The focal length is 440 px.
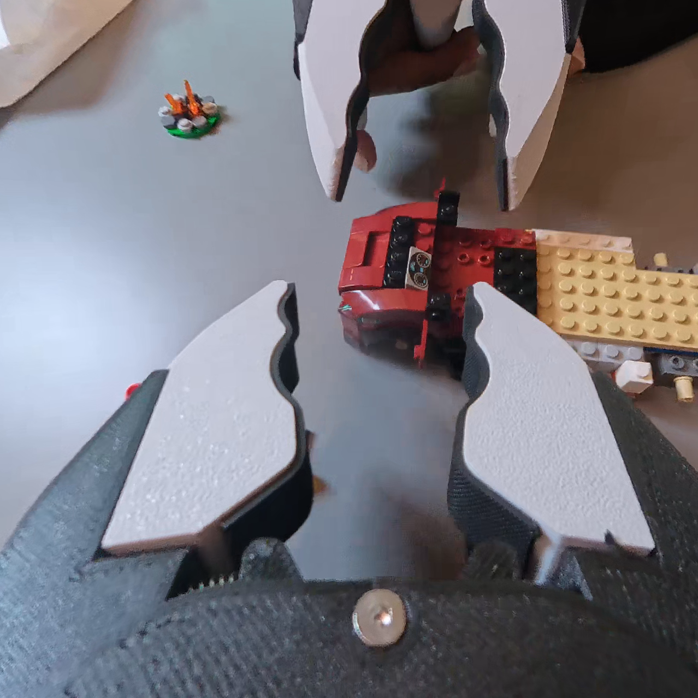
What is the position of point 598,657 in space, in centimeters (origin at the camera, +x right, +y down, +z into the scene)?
(2.7, 3.3, 4.7)

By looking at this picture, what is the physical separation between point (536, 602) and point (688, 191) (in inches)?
9.19

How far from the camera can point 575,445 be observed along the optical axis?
0.074 m

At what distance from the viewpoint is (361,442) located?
0.168 m

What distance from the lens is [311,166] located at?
232 mm

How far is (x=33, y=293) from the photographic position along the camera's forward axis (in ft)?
0.700

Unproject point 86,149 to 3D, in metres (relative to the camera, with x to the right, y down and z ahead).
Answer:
(-0.146, -0.114, 0.253)

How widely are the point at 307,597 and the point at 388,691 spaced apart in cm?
1.3

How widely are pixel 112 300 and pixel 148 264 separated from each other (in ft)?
0.075

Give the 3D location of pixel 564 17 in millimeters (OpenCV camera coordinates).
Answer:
(74, -114, 137)

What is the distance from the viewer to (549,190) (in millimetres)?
208

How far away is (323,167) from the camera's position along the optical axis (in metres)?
0.165

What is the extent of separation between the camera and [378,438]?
16.8cm

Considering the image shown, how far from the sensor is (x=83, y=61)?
29.1 centimetres

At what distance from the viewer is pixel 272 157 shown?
0.237 meters
